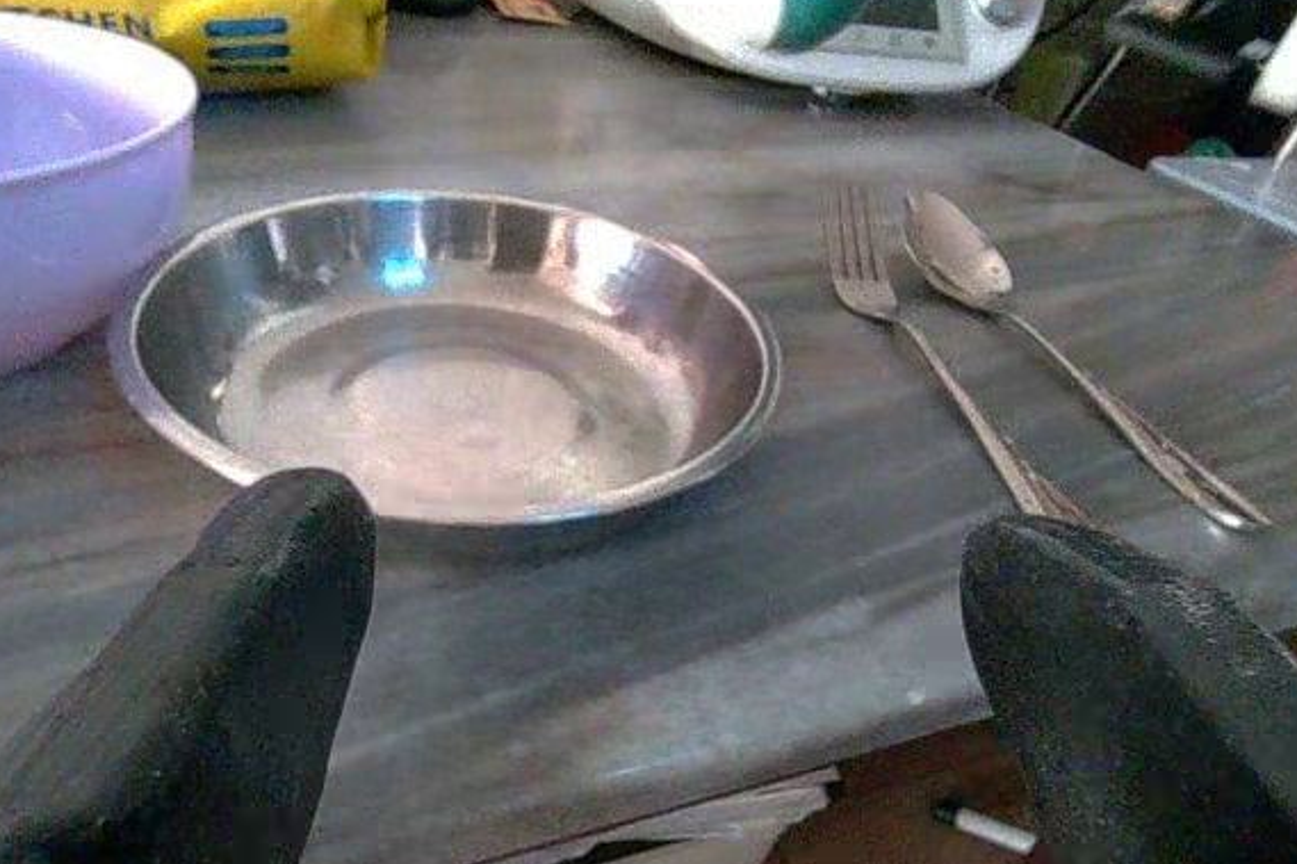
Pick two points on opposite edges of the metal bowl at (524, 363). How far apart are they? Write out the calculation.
Real size ≈ 15.1 cm
Opposite edges: (112, 341), (776, 377)
Size in pixels = √((776 - 112)² + (377 - 341)²) = 665 px
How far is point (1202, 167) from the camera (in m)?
0.589
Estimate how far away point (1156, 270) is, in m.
0.398
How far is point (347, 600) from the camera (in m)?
0.095
